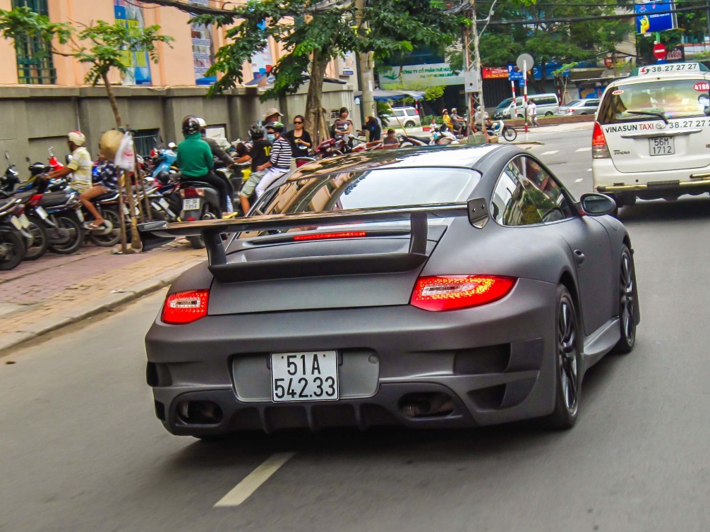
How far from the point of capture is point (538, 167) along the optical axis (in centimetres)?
671

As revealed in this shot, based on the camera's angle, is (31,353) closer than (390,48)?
Yes

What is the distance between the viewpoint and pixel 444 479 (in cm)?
477

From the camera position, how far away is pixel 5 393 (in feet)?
25.7

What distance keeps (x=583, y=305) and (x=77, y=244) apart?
35.6 feet

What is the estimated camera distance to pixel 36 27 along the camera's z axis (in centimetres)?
1472

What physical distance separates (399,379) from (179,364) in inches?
40.5

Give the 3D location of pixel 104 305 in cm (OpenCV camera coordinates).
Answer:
(-256, 41, 1134)

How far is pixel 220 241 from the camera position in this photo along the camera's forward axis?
5.18 m

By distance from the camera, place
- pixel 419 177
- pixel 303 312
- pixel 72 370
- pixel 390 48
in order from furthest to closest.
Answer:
1. pixel 390 48
2. pixel 72 370
3. pixel 419 177
4. pixel 303 312

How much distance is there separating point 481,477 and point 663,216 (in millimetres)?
11134

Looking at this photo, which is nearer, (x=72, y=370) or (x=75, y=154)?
(x=72, y=370)

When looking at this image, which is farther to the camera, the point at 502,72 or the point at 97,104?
the point at 502,72

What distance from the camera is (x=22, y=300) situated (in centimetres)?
1184

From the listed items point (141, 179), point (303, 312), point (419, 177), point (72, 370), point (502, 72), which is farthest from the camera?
point (502, 72)

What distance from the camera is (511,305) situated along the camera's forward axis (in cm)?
487

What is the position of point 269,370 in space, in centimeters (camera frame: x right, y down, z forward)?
(-37, 46, 488)

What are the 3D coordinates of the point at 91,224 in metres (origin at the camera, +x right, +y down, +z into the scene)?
(-3.82, -0.60, 16.11)

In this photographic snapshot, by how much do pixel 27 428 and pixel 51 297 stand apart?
551cm

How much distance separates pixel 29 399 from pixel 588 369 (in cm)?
370

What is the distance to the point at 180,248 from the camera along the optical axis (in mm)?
16048

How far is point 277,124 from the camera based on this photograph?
17.2 m

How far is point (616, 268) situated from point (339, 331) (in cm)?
268
